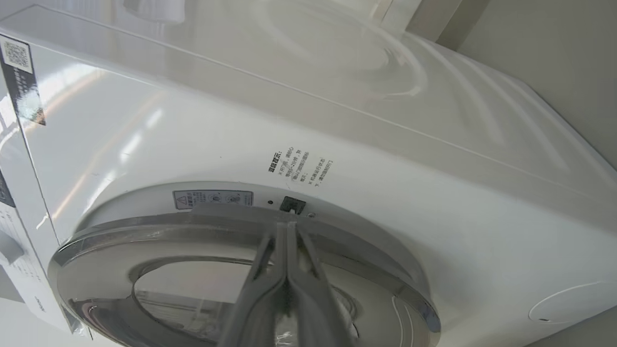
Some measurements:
From where this photo was taken, how far away is point x=118, y=226 in cm? Answer in JSON. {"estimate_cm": 21.4}
How far from the camera would you say point x=409, y=324 is in cm? Answer in JSON. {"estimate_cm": 26.9}
distance camera point x=122, y=204
Measure in cm. Answer in JSON. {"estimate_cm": 25.6}
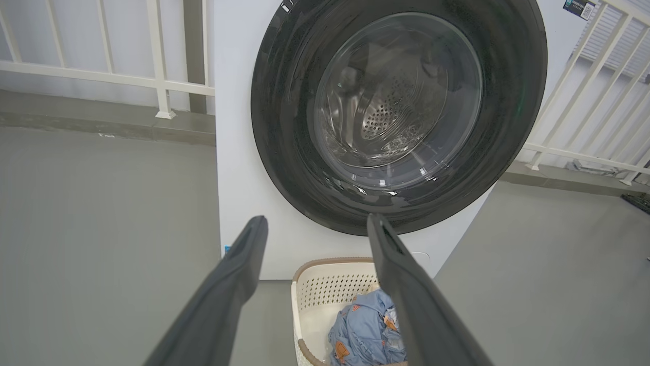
From where this photo was taken, how far away is point x=492, y=47 in cm? Answer in JSON. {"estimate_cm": 37.8}
How far from the camera would you say point x=315, y=13 is in cm? Answer in JSON. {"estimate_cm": 32.1}
distance camera point x=124, y=78
Measure in cm. Answer in JSON. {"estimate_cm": 106.7}
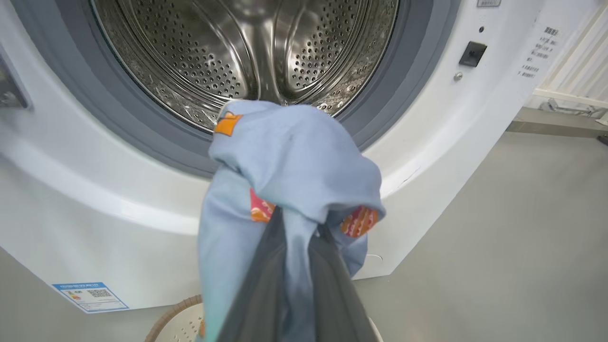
From where this photo was taken, how far away is point x=64, y=274 in cm? Answer in JSON. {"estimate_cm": 28.7}
How far from the camera would you say point x=508, y=171 is in cm? Answer in JSON. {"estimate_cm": 99.6}
distance camera point x=456, y=275
Measure in cm. Answer in JSON. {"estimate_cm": 56.1}
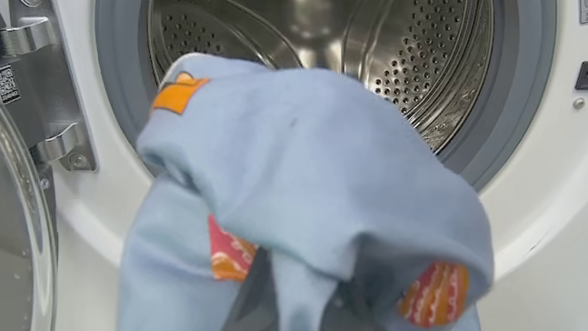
From where this photo was taken, how far away is point x=568, y=36 in cm? Answer in JSON. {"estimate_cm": 32.3}
How far from the camera would you say point x=585, y=315 is in cm? Answer in JSON. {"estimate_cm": 43.9}
distance camera point x=83, y=168
Measure in cm. Answer in JSON. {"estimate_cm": 35.6}
